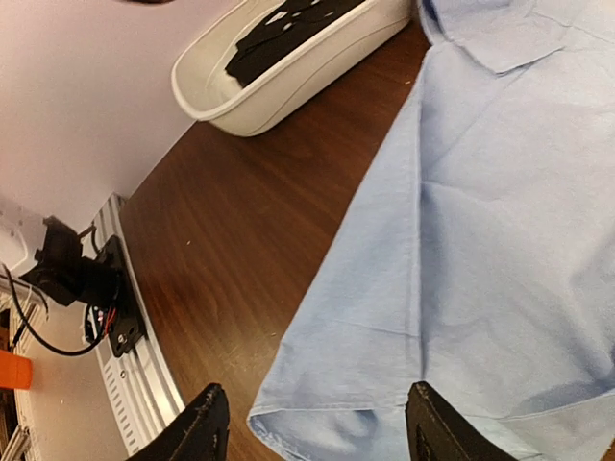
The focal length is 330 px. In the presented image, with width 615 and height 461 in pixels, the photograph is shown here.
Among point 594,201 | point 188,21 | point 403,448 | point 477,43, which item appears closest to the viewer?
point 594,201

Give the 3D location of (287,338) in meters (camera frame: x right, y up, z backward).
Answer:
(-0.017, -0.078, -0.221)

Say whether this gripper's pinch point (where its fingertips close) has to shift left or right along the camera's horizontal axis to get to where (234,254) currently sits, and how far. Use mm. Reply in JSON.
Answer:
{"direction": "left", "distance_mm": 83}

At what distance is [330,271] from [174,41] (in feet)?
1.536

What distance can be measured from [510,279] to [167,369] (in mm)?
342

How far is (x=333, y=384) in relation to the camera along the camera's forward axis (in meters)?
0.199

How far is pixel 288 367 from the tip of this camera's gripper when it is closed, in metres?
0.125

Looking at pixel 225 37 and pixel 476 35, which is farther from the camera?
pixel 225 37

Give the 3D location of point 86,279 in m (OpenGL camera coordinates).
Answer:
(-0.287, -0.065, -0.344)

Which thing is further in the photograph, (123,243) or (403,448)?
(123,243)

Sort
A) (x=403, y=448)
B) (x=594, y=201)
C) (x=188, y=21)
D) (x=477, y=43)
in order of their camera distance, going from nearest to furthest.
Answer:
(x=594, y=201) < (x=403, y=448) < (x=477, y=43) < (x=188, y=21)

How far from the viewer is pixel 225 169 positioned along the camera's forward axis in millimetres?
402

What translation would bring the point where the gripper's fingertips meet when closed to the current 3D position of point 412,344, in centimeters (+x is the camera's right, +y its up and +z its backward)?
(6.6, -2.3, -11.0)

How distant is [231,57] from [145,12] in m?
0.166

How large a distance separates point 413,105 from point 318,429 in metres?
0.276

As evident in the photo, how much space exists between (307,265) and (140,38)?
44.7 cm

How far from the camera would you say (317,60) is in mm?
324

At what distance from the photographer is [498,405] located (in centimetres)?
15.9

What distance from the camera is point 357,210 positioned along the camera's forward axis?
0.245 meters

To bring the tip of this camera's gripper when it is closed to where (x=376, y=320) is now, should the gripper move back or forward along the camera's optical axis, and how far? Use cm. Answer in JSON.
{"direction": "forward", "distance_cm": 12.1}

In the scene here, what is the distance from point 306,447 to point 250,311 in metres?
0.139

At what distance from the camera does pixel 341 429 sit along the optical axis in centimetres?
20.5

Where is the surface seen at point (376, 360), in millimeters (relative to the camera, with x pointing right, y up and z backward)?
(42, -87, -201)

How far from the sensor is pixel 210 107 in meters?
0.422

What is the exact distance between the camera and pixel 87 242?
0.520 meters

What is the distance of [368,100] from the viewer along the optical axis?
341 mm

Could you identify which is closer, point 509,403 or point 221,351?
point 509,403
